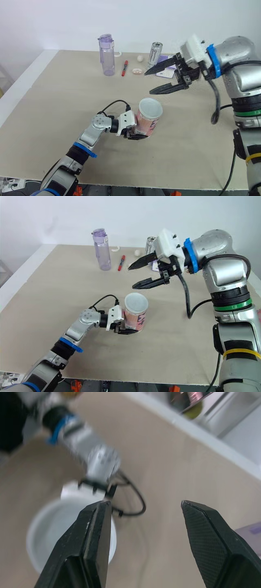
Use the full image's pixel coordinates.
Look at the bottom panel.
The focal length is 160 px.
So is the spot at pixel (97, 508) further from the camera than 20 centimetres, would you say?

no

